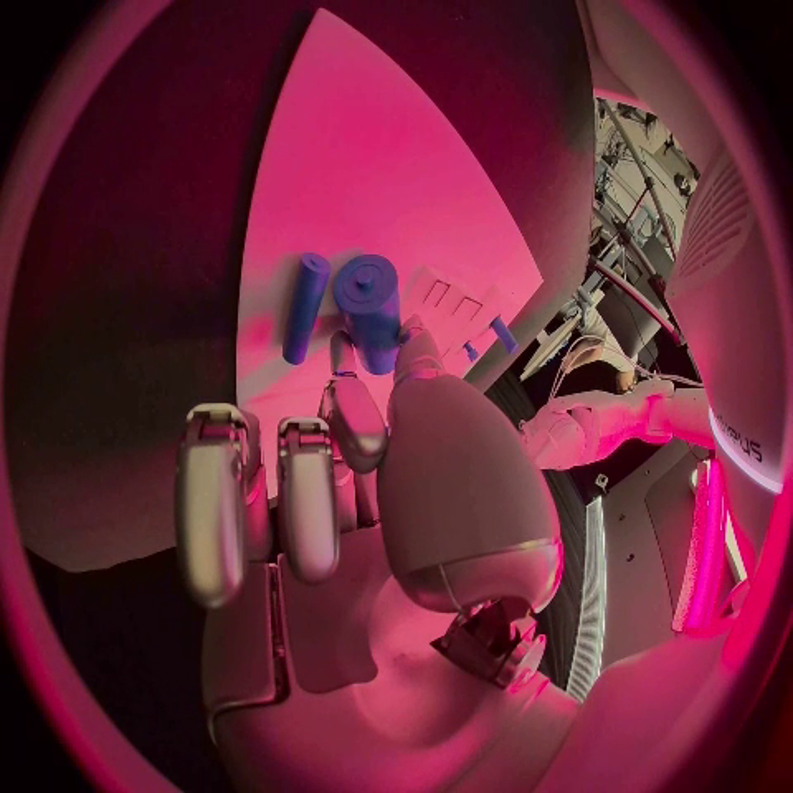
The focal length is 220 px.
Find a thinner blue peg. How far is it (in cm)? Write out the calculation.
Location: (303, 308)
Opposite edges: (292, 364), (318, 255)
Size in pixels = sqrt((318 - 292)^2 + (364 - 255)^2) = 112 px
Physical size: about 4.9 cm
Depth = focal length * physical size / size in pixels = 220 * 4.9 / 112 = 9.6 cm
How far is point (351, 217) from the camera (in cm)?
9.1
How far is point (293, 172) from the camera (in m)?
0.06
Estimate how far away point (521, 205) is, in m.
0.14
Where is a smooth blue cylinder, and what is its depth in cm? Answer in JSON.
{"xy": [370, 304], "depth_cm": 10.3}
